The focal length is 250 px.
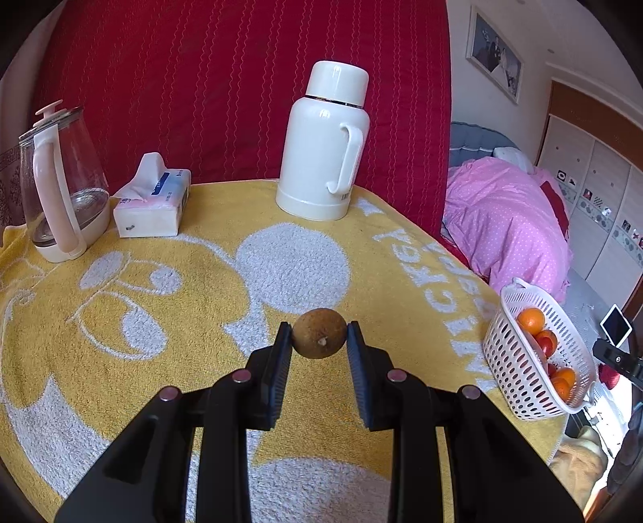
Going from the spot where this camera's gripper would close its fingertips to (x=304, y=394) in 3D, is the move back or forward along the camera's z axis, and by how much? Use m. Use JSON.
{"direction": "forward", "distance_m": 0.040}

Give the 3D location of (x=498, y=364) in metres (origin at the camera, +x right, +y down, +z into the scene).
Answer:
(0.183, 0.101, 0.188)

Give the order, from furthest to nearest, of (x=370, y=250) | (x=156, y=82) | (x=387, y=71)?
(x=387, y=71), (x=156, y=82), (x=370, y=250)

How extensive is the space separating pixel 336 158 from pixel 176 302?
0.267 meters

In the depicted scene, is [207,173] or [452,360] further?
[207,173]

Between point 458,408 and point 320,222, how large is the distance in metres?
0.335

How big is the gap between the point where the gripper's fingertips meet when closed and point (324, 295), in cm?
12.7

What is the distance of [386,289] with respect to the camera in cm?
28.3

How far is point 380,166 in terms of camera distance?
87.0 cm

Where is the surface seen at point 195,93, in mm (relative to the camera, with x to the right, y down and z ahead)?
(-352, -491, 514)

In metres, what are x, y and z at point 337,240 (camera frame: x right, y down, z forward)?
(0.025, -0.035, 0.335)

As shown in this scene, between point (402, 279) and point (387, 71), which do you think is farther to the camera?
point (387, 71)

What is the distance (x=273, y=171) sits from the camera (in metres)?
0.724

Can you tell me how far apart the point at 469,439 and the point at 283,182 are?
0.389 m

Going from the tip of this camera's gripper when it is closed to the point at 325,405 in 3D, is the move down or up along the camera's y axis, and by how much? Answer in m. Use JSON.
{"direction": "down", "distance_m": 0.071}

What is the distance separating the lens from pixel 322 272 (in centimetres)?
28.3

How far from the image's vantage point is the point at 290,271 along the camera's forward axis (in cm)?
27.1

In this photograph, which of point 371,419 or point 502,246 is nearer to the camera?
point 371,419

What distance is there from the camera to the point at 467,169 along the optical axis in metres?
1.224

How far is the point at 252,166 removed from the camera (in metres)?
0.689

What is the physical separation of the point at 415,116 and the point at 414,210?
16.57 inches

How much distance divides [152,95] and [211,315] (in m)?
0.689

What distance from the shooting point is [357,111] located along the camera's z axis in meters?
0.296

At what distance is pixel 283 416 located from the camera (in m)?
0.153

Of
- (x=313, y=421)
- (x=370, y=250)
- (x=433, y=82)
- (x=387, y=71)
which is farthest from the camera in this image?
(x=433, y=82)

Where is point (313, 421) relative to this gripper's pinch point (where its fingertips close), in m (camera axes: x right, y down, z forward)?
(-0.004, 0.078, 0.024)

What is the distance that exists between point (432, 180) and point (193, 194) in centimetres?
101.4
